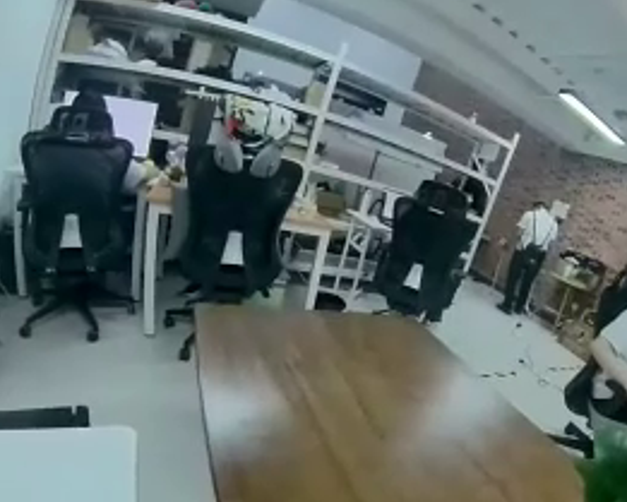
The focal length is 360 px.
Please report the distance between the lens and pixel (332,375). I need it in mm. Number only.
638
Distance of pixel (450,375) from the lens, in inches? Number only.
27.7
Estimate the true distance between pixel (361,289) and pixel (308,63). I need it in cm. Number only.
191.5
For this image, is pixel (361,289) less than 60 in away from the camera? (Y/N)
N
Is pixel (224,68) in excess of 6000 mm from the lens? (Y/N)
N
